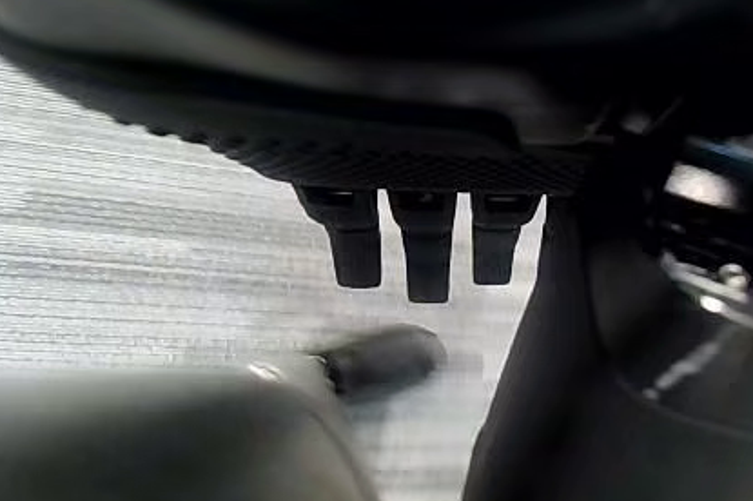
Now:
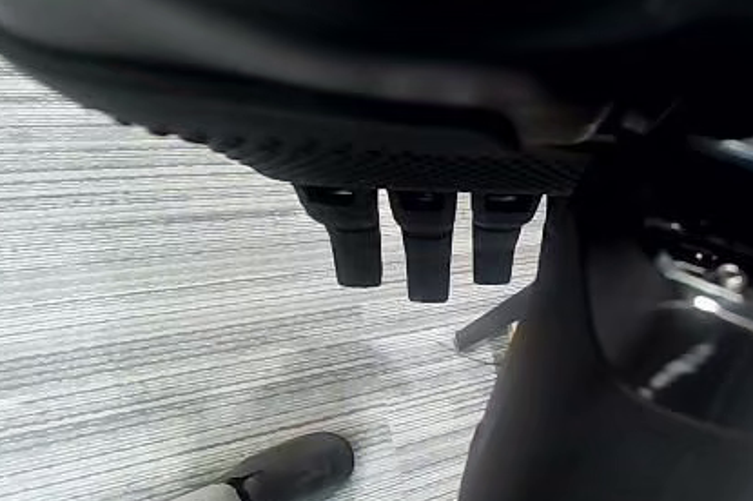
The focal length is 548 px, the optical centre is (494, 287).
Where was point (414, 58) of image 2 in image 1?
on the gripper
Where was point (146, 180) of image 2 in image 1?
hidden
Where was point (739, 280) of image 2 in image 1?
on the gripper
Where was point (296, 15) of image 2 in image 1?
on the gripper
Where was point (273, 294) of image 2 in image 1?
hidden
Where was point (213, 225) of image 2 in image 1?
hidden
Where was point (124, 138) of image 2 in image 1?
hidden
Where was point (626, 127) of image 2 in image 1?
on the gripper
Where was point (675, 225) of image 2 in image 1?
on the gripper
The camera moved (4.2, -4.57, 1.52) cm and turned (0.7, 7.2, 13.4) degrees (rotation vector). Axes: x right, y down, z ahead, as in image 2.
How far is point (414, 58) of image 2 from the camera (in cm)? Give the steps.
Match in image 1: it moves with the camera, so can't triangulate
Depth ≈ 5.2 cm
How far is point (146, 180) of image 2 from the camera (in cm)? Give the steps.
Match in image 1: hidden, so can't triangulate
Depth ≈ 54.4 cm
